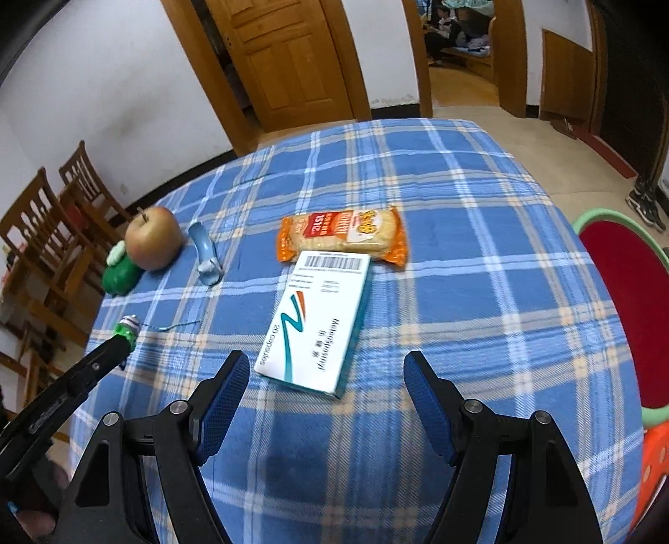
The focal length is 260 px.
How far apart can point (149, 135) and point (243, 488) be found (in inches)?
83.44

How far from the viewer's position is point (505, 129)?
3.986ft

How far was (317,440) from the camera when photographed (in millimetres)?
123

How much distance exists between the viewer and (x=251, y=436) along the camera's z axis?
0.131 metres

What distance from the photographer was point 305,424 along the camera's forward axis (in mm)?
129

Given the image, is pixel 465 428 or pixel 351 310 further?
pixel 351 310

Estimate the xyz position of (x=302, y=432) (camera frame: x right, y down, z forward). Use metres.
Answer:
(-0.014, 0.081, 0.127)

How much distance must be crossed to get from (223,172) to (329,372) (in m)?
0.336

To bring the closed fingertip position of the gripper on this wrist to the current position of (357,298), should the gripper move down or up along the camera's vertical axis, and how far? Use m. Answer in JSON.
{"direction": "up", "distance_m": 0.030}

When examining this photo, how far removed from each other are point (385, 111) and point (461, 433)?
6.114ft

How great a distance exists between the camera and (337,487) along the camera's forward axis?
0.105 metres

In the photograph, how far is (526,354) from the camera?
0.116 meters

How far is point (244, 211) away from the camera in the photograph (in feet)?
0.844

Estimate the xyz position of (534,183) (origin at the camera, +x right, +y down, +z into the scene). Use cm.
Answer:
(20.9, -10.5, 18.4)

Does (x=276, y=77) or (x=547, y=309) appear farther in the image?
(x=276, y=77)

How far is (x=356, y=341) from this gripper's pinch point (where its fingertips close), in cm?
2.3

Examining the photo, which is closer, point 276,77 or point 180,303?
point 180,303

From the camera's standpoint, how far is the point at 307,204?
23.4 centimetres

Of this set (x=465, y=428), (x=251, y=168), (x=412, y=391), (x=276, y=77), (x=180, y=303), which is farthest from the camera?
(x=276, y=77)

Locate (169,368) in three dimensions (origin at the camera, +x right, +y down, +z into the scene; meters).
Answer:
(-0.127, 0.066, 0.171)

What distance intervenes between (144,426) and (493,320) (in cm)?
18.0

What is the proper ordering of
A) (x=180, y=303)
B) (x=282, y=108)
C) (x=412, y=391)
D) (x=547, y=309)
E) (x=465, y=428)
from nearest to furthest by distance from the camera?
(x=465, y=428) < (x=412, y=391) < (x=547, y=309) < (x=180, y=303) < (x=282, y=108)

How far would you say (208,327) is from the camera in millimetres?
185

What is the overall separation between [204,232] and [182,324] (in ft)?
0.304

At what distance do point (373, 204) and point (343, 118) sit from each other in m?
1.854

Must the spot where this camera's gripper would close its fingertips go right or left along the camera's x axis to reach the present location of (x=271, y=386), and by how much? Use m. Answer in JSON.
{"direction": "left", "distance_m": 0.036}

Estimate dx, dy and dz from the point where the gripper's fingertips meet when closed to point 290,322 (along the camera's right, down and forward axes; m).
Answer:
(-0.023, -0.016, 0.017)
